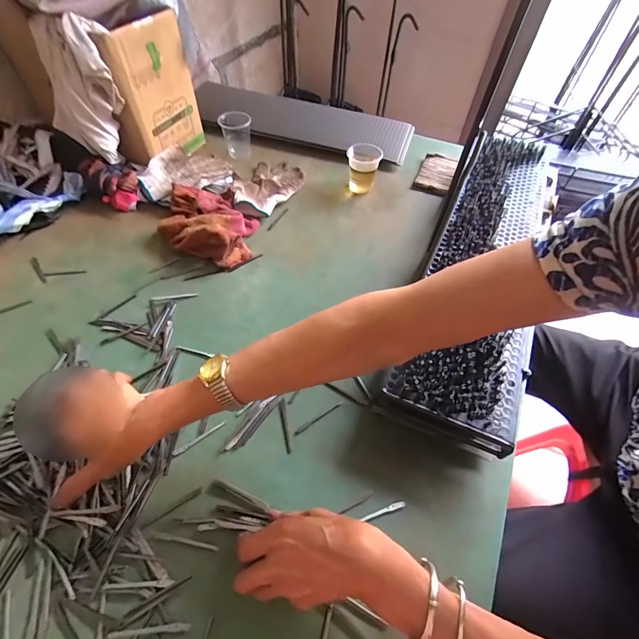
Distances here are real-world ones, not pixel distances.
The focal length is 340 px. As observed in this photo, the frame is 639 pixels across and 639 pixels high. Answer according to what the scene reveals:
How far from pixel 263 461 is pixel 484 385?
0.27 meters

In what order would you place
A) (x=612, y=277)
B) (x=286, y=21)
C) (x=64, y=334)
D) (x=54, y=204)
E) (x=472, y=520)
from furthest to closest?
(x=286, y=21), (x=54, y=204), (x=64, y=334), (x=472, y=520), (x=612, y=277)

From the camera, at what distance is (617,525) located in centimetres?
44.5

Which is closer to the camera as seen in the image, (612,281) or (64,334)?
(612,281)

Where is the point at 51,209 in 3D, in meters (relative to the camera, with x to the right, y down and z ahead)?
(-0.493, -0.203, 0.624)

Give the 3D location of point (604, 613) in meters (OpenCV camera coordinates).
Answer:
(0.324, 0.334, 0.396)

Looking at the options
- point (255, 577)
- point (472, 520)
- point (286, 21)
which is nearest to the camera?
point (255, 577)

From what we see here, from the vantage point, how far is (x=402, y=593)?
0.27 metres

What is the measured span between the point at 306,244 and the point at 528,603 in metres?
0.58

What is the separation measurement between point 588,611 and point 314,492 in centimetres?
34.5

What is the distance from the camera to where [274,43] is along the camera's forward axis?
1259 mm

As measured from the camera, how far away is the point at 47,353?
0.47m

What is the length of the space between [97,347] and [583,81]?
7.221 feet

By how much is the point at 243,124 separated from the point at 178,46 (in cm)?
16.7

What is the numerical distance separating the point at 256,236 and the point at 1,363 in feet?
1.35

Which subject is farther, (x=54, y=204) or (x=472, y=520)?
(x=54, y=204)

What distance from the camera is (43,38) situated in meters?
0.54

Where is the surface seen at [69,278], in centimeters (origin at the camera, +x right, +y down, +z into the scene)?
(-40.5, -6.8, 55.3)

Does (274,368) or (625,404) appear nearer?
(274,368)

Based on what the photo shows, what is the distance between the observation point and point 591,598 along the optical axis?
40.9 cm

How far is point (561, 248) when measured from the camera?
0.21 meters

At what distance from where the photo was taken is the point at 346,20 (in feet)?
3.41

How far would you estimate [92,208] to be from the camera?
65.4 centimetres
